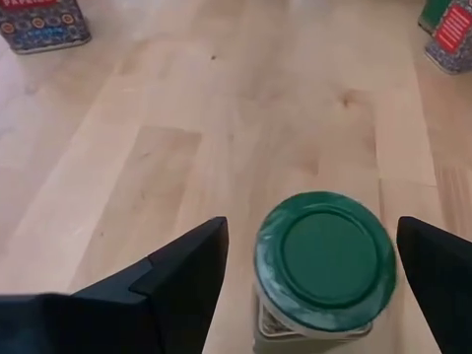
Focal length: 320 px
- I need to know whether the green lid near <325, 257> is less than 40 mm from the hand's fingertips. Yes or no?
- yes
